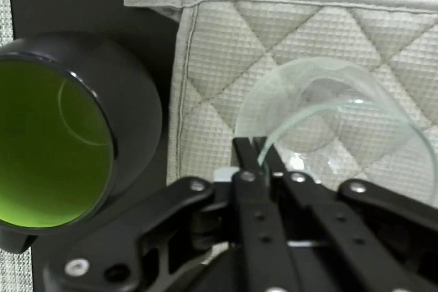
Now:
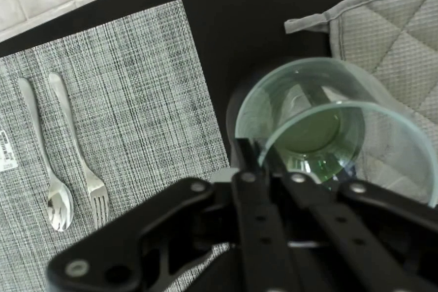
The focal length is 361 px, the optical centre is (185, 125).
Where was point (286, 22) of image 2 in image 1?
out of view
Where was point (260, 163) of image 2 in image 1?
on the gripper
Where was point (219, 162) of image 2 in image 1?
hidden
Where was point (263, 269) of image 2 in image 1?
on the gripper
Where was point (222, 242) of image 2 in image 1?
on the gripper
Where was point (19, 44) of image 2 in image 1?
out of view
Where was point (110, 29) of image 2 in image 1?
out of view
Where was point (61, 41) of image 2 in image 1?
out of view
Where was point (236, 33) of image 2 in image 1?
out of view
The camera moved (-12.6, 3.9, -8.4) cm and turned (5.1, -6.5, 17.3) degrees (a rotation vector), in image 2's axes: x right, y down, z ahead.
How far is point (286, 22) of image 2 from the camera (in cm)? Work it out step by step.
In image 1: out of view, so can't triangulate
Depth by eye ≈ 33.2 cm
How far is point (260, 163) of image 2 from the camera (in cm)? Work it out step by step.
In image 1: it moves with the camera, so can't triangulate
Depth by eye ≈ 14.5 cm
